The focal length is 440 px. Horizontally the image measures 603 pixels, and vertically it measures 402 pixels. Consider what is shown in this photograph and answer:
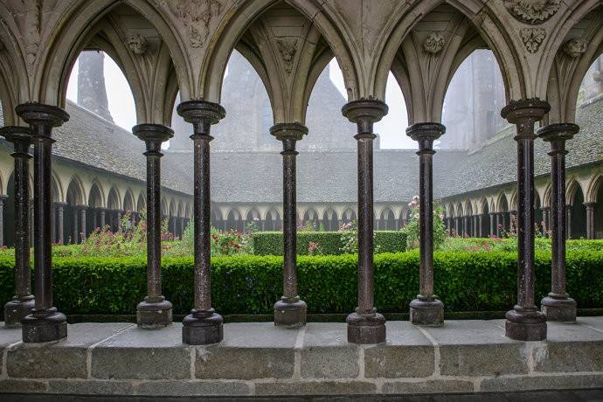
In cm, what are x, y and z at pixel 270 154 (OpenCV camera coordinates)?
(-212, -319, 2992)

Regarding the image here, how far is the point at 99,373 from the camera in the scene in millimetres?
3898

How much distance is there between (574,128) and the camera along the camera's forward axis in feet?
16.3

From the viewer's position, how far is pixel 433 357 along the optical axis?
3.89 metres

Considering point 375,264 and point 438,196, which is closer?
point 375,264

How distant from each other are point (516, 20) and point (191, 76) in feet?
10.6

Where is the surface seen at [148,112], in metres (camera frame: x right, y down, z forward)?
(-1.78, -1.03, 5.10)

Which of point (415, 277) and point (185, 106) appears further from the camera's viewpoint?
point (415, 277)

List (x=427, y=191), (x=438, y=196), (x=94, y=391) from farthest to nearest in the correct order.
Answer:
(x=438, y=196)
(x=427, y=191)
(x=94, y=391)

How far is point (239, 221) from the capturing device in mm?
27453

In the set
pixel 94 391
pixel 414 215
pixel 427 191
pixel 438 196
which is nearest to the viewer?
pixel 94 391

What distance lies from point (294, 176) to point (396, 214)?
22029 mm

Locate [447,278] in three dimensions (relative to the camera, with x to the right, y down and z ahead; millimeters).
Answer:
(1824, 970, 5496)

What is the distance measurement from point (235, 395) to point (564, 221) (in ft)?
13.5

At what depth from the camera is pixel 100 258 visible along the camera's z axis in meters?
6.05

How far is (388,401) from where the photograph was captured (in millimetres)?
3742

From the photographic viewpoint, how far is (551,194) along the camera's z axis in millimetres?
5109

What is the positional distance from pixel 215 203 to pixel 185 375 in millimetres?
23182

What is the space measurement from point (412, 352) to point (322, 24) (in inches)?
125

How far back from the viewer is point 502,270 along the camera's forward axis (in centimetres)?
550

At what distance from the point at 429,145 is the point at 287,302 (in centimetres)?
239

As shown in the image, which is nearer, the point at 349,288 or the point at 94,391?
the point at 94,391

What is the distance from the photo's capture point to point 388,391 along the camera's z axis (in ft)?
12.7
